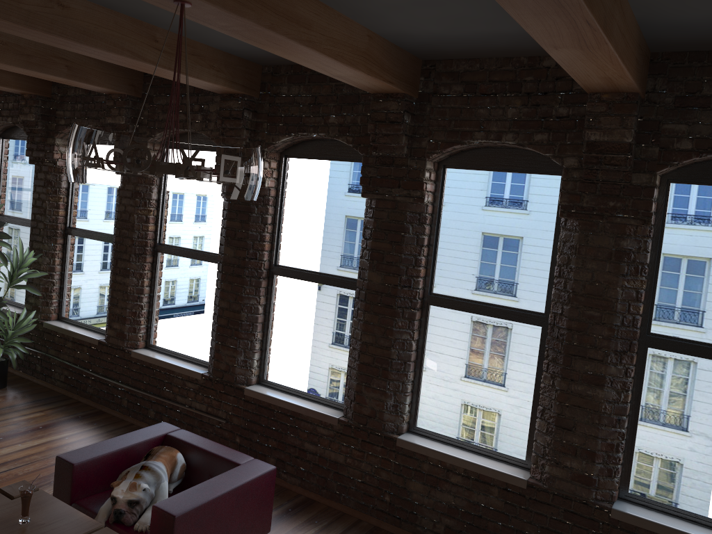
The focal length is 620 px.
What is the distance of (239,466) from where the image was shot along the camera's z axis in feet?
12.9

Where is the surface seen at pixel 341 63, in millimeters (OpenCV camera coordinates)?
(-85, -994, 3502)

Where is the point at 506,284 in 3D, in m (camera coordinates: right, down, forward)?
(1.04, 0.31, 4.25)

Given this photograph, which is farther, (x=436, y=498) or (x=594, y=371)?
(x=436, y=498)

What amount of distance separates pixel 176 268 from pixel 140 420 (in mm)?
1507

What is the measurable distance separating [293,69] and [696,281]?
3.25m

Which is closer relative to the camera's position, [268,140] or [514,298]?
[514,298]

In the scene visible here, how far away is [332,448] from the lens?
4.76 meters

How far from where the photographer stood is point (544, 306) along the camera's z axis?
4.11m

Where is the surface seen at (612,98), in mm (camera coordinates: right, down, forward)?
(1462, -798, 3505)

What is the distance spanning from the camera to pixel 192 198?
584 cm

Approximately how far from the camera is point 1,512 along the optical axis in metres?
3.21

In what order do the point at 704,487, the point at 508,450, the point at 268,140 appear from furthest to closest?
the point at 268,140 → the point at 508,450 → the point at 704,487

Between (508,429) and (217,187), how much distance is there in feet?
9.30

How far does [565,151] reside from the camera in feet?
12.5

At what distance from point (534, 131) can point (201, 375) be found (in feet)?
11.6

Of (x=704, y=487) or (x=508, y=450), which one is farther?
(x=508, y=450)

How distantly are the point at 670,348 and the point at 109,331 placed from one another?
5019mm

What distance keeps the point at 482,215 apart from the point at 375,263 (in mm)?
859

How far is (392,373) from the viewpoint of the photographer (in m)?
4.51

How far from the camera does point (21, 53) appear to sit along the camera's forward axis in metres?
4.87

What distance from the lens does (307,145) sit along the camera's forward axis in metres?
5.09

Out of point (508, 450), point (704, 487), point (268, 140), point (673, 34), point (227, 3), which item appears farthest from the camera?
point (268, 140)
